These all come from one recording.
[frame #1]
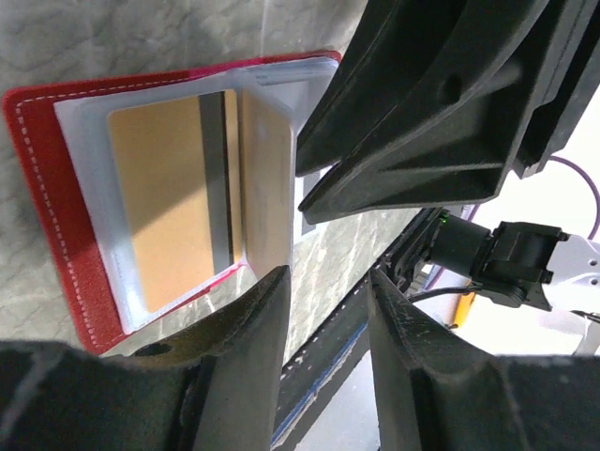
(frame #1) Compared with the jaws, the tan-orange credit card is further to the left in the image.
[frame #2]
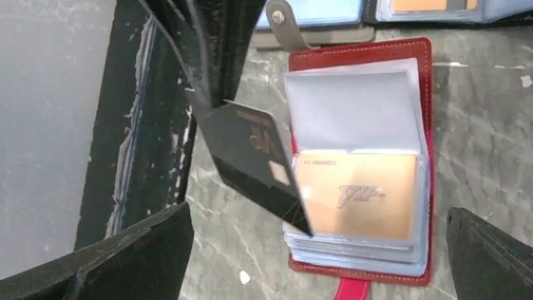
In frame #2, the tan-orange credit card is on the right.
